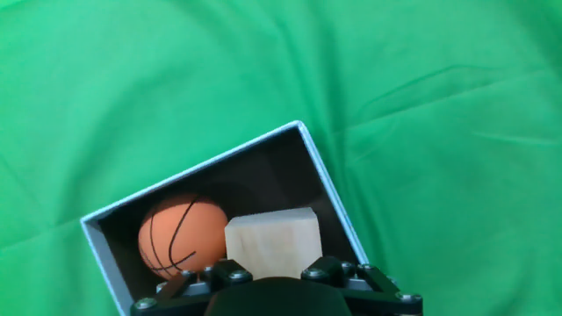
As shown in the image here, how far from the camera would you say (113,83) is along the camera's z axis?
349 millimetres

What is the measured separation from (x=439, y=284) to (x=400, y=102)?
0.155 metres

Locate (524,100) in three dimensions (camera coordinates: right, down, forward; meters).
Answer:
(0.197, -0.044, 0.326)

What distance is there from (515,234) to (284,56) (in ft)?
0.792

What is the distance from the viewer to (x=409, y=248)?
33.2 cm

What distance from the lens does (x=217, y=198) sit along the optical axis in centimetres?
34.1

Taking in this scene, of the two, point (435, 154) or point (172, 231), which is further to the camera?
point (435, 154)

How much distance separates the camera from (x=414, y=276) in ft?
1.087

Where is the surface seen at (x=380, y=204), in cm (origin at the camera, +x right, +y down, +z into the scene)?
(8.1, 4.2, 33.4)

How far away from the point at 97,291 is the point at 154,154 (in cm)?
13.2

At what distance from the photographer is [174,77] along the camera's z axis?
13.58 inches

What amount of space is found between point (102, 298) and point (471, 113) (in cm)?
35.5

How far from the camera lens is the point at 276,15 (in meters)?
0.338

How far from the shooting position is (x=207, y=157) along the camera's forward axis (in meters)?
0.344

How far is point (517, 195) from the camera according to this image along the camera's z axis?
326mm

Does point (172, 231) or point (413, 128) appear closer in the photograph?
point (172, 231)

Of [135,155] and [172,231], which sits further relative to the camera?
[135,155]

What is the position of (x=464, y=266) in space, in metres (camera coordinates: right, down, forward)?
(0.148, 0.092, 0.328)

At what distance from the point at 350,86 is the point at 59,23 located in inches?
10.29

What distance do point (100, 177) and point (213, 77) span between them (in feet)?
0.437

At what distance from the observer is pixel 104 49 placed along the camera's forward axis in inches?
13.73
